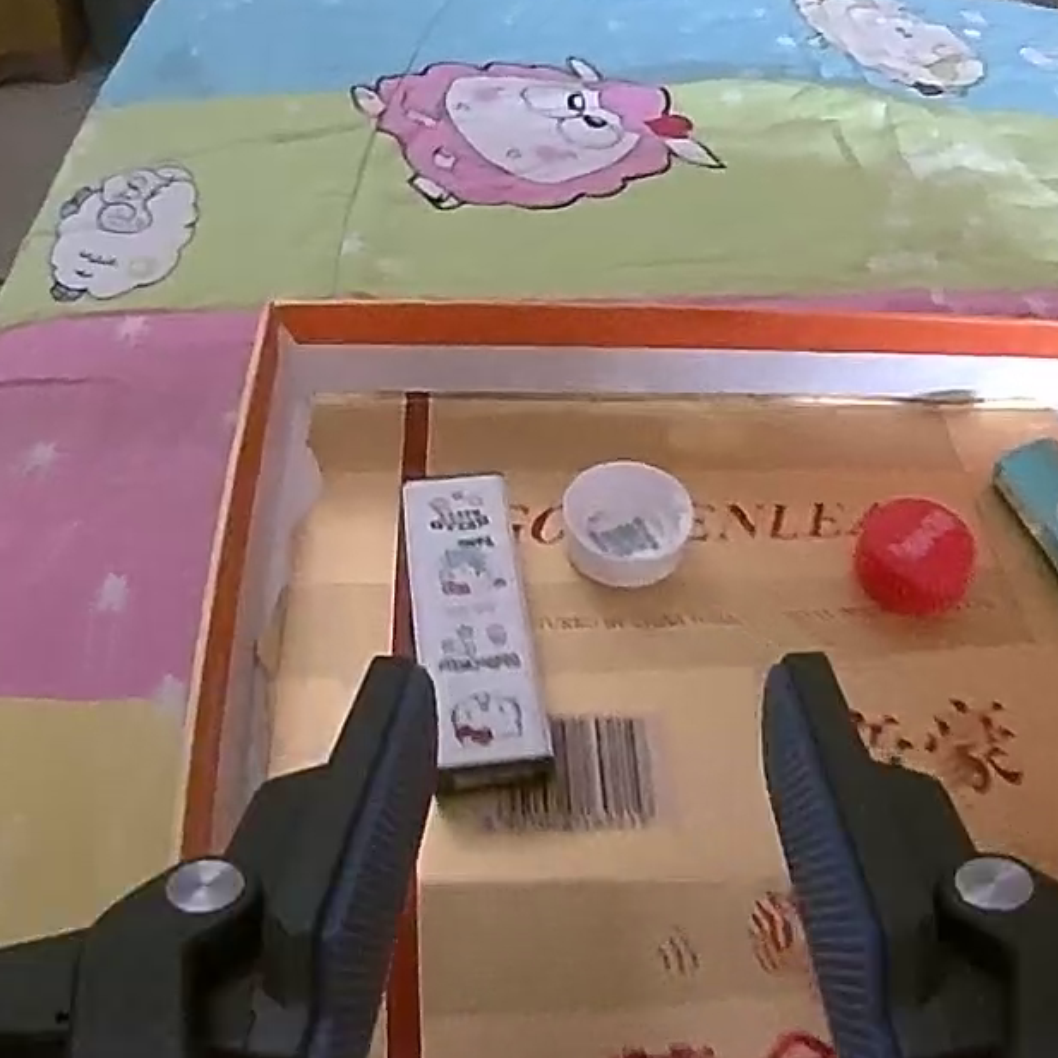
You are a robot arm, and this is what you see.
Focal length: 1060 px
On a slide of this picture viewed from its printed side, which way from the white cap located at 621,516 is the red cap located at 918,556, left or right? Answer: Right.
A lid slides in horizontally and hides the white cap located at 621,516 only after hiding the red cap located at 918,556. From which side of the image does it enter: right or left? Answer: Right.
